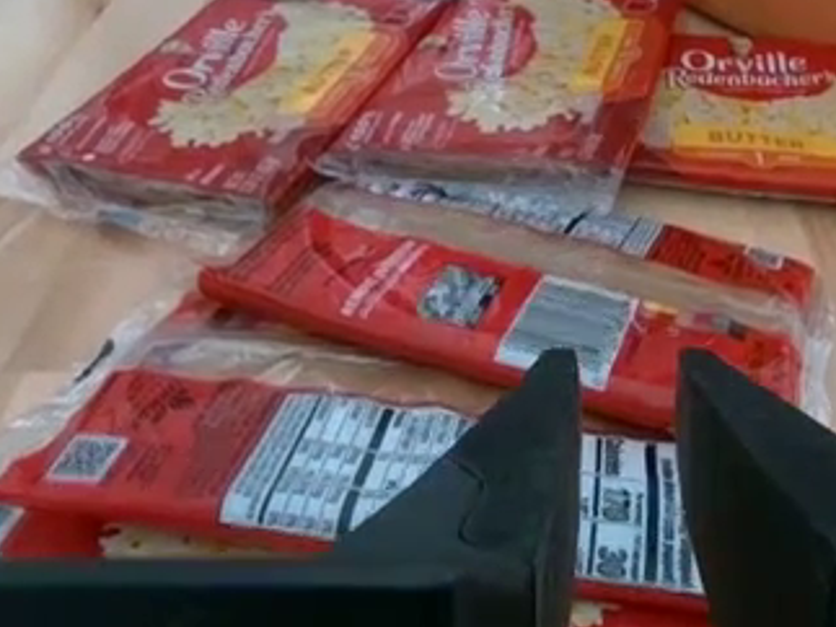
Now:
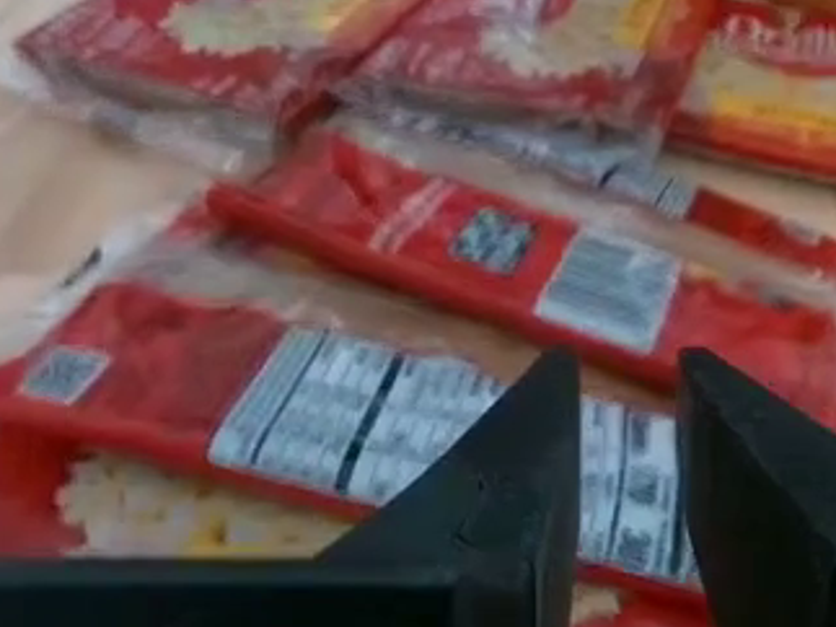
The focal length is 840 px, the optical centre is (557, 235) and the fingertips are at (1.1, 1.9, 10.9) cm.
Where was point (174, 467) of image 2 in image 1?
[190, 533]
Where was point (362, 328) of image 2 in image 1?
[352, 389]
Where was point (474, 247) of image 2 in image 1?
[441, 303]
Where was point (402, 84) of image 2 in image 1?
[378, 153]
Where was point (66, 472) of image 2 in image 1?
[97, 547]
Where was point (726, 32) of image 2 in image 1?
[680, 67]
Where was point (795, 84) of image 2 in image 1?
[749, 109]
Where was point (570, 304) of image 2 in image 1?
[530, 350]
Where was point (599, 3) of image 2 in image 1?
[557, 55]
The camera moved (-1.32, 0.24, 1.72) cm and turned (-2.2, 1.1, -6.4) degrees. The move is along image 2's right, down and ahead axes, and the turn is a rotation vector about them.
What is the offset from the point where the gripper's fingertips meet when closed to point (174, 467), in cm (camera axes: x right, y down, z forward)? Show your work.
Same point in image 1: (190, 533)
Lens distortion: small
Corrected for the turn = (190, 533) rotated by (2.2, -1.1, 6.4) degrees = (146, 456)
Parallax in x = 146 - 174 = -28 px
Pixels from centre = 146 - 557 = -411 px
Depth = (focal length × move right - pixels from centre × move ahead) / parallax = (840 × (-1.32) - (-411) × 1.72) / (-28) = (-1108.8 - (-706.92)) / (-28) = -401.88 / (-28) = 14.4 cm
Right of the camera = (x - centre x) × depth / focal length = (174 - 557) × 14.4 / 840 = -6.6 cm
Down from the camera = (y - centre y) × depth / focal length = (467 - 235) × 14.4 / 840 = 4.0 cm
From the fingertips = (right, down, depth) - fingertips = (-6.6, 4.0, 14.4) - (1.1, 1.9, 10.9) = (-7.7, 2.1, 3.5) cm
If I closed now, would that point be between the fingertips? no
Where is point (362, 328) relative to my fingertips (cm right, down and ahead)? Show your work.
Same point in image 1: (352, 389)
Lens distortion: small
Corrected for the turn = (352, 389) rotated by (2.2, -1.1, 6.4) degrees = (322, 332)
Parallax in x = 322 - 362 = -40 px
Pixels from centre = 322 - 557 = -235 px
Depth = (focal length × move right - pixels from centre × move ahead) / parallax = (840 × (-1.32) - (-235) × 1.72) / (-40) = (-1108.8 - (-404.2)) / (-40) = -704.6 / (-40) = 17.6 cm
Right of the camera = (x - centre x) × depth / focal length = (362 - 557) × 17.6 / 840 = -4.1 cm
Down from the camera = (y - centre y) × depth / focal length = (328 - 235) × 17.6 / 840 = 1.9 cm
From the fingertips = (right, down, depth) - fingertips = (-4.1, 1.9, 17.6) - (1.1, 1.9, 10.9) = (-5.2, 0.0, 6.7) cm
If I closed now, would that point be between the fingertips? no
